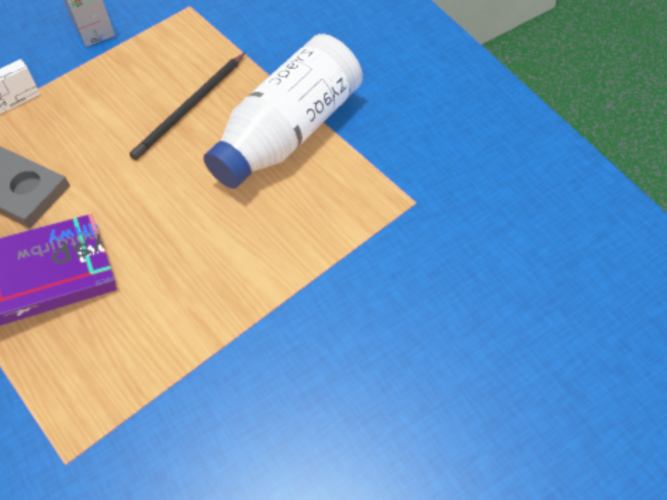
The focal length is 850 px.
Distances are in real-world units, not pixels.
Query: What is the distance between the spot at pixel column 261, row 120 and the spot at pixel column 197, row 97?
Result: 9 cm
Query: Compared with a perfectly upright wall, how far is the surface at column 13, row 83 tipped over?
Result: 1°
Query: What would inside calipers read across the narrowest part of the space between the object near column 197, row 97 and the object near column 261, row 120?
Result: 5 cm
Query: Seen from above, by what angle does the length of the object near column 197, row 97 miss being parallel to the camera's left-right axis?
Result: 54°
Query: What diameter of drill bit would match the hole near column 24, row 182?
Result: 2 cm
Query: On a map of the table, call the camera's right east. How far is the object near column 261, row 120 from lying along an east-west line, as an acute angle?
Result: 52°
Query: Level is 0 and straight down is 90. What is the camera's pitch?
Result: 56°
